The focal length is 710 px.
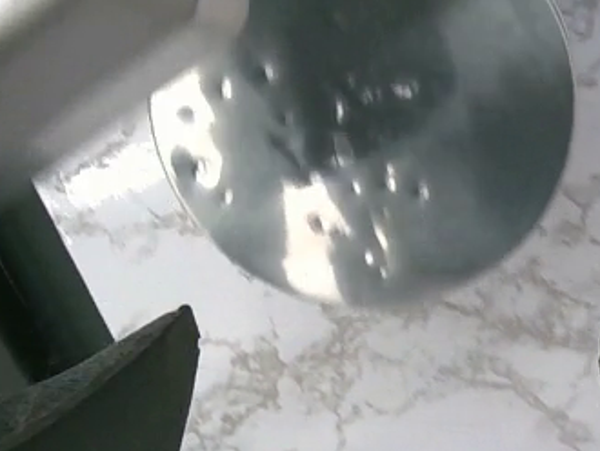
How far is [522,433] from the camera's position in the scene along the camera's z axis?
0.281 meters

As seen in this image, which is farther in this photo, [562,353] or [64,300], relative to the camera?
[64,300]

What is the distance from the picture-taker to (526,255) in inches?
9.92

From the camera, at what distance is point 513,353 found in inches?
10.54

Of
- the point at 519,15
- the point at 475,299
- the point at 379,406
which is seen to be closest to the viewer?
the point at 519,15

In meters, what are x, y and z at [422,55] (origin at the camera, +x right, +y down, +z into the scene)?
(0.023, -0.032, 0.133)

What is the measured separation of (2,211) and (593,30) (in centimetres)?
22.4

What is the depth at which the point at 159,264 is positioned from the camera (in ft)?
0.892

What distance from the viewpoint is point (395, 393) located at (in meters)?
0.281

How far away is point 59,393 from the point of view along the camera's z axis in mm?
104

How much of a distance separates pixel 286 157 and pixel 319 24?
0.027m

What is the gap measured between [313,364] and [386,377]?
2.9 centimetres

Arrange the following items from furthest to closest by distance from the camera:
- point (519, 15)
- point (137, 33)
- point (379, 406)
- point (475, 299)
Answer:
point (379, 406) → point (475, 299) → point (519, 15) → point (137, 33)

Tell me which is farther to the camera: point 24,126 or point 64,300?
point 64,300

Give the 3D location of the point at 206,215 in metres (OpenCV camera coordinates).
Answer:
(-0.019, -0.002, 0.152)

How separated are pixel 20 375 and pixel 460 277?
0.212 m

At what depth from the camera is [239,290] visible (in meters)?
0.272

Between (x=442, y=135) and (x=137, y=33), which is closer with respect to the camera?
(x=137, y=33)

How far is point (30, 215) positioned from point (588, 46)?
210 millimetres

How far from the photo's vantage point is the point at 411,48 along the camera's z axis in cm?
13.3

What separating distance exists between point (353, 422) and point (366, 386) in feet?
0.060

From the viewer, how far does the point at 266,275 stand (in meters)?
0.155

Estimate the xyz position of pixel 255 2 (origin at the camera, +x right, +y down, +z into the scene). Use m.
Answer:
(-0.008, -0.041, 0.135)
